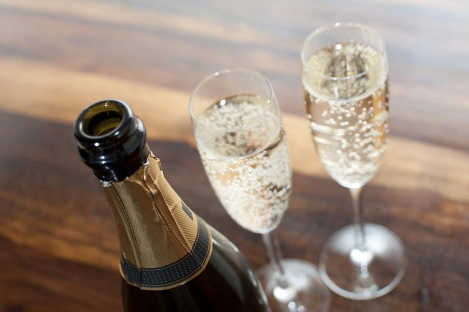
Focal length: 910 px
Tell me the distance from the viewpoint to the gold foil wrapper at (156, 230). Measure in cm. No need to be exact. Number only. 52
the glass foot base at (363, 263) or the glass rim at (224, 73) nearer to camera glass rim
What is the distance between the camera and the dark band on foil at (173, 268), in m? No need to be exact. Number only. 0.54
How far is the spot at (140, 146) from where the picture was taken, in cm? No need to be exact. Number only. 47
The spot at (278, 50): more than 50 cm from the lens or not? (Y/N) Y
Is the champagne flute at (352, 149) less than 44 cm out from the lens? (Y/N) N
